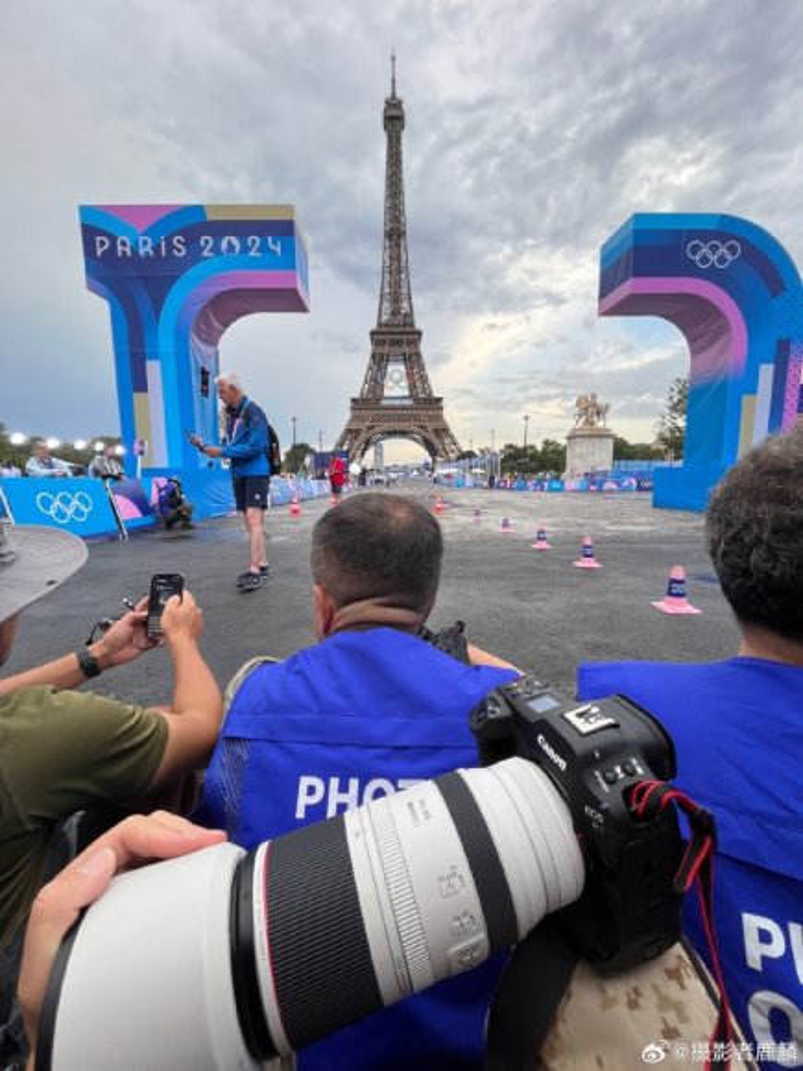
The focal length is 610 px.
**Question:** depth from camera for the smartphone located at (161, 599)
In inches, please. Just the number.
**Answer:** 45.5

